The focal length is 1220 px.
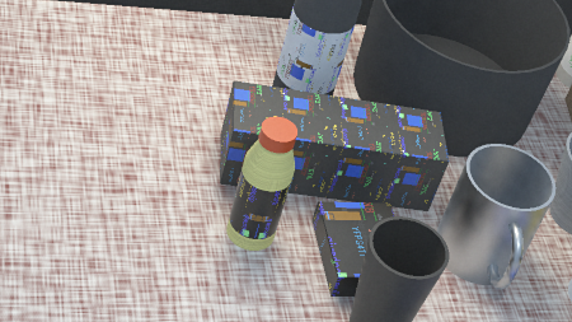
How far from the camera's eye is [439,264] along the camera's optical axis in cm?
97.3

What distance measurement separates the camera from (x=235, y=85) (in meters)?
1.117

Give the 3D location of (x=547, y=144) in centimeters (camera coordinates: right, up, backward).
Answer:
(27.4, 1.8, -126.5)

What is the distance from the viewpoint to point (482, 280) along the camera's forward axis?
3.586 ft

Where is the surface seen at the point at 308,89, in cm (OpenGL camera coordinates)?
(2.1, 6.8, -117.1)

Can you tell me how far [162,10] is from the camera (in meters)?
1.285

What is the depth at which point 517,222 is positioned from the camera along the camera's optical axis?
1.041 m

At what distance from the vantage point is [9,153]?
43.00 inches

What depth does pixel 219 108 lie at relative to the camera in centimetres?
119.4

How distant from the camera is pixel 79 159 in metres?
1.104

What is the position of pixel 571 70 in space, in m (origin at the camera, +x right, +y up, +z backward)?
(0.316, 0.100, -1.334)

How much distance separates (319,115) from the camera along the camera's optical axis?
1.112 metres
